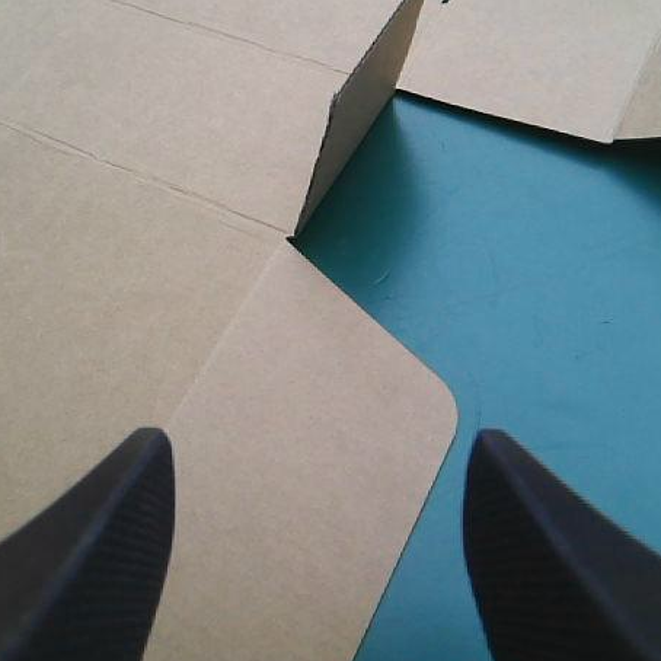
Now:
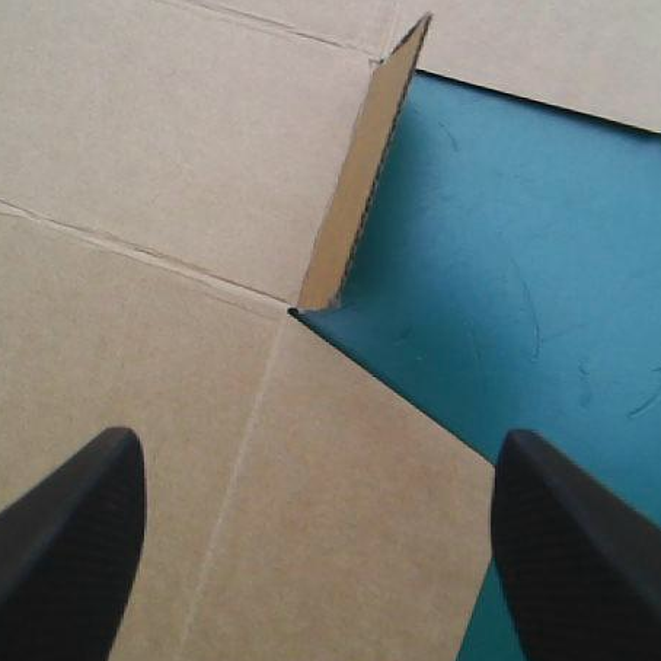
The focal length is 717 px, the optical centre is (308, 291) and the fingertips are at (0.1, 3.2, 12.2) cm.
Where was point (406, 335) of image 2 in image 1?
[383, 278]
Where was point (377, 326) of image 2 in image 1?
[360, 270]
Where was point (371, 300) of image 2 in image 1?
[358, 251]
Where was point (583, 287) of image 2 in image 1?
[540, 253]
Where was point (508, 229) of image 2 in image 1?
[481, 208]
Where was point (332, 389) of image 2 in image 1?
[312, 303]
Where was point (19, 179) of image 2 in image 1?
[92, 134]
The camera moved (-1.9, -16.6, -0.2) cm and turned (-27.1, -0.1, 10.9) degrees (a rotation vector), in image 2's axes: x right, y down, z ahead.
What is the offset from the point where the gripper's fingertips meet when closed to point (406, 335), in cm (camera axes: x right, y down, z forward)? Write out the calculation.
In image 1: (383, 278)
Lens distortion: small
With the camera's turn undone = (383, 278) rotated by (27.1, 0.1, -10.9) degrees = (355, -108)
Shift in y = -108 - 335 = -443 px
Pixels from centre = -108 - 291 = -399 px
Depth = (focal length × move down - pixels from centre × move ahead) / shift = (717 × (-16.6) - (-399) × (-0.2)) / (-443) = (-11902.2 - 79.8) / (-443) = -11982 / (-443) = 27.0 cm
Right of the camera = (x - centre x) × depth / focal length = (406 - 308) × 27.0 / 717 = 3.7 cm
Down from the camera = (y - centre y) × depth / focal length = (335 - 291) × 27.0 / 717 = 1.7 cm
Offset = (right, down, depth) - fingertips = (3.7, 1.7, 27.0) - (0.1, 3.2, 12.2) = (3.6, -1.5, 14.8) cm
Between the fingers? no
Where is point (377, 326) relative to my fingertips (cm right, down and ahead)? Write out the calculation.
In image 1: (360, 270)
Lens distortion: small
With the camera's turn undone = (360, 270) rotated by (27.1, 0.1, -10.9) degrees = (327, -112)
Shift in y = -112 - 326 = -438 px
Pixels from centre = -112 - 291 = -403 px
Depth = (focal length × move down - pixels from centre × move ahead) / shift = (717 × (-16.6) - (-403) × (-0.2)) / (-438) = (-11902.2 - 80.6) / (-438) = -11982.8 / (-438) = 27.4 cm
Right of the camera = (x - centre x) × depth / focal length = (377 - 308) × 27.4 / 717 = 2.6 cm
Down from the camera = (y - centre y) × depth / focal length = (326 - 291) × 27.4 / 717 = 1.3 cm
Offset = (right, down, depth) - fingertips = (2.6, 1.3, 27.4) - (0.1, 3.2, 12.2) = (2.5, -1.9, 15.2) cm
Between the fingers? no
